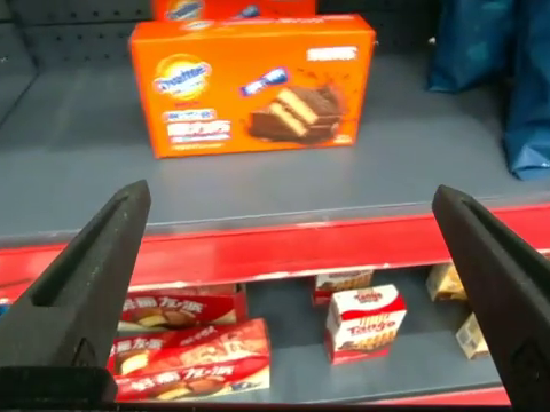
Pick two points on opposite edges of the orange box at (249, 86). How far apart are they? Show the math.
Physical span ≈ 17.7 cm
Edge pixels: (140, 90), (366, 82)
Span in the image = √((366 − 140)² + (90 − 82)²) = 226 px
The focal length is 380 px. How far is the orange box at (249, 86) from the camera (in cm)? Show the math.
Depth = focal length × physical span ÷ span in the image = 380 × 17.7 ÷ 226 = 29.8 cm
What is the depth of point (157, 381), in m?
0.508
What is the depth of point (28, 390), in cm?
5.7
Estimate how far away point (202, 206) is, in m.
0.284
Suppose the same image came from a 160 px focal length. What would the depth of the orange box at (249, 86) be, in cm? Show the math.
Depth = focal length × physical span ÷ span in the image = 160 × 17.7 ÷ 226 = 12.5 cm
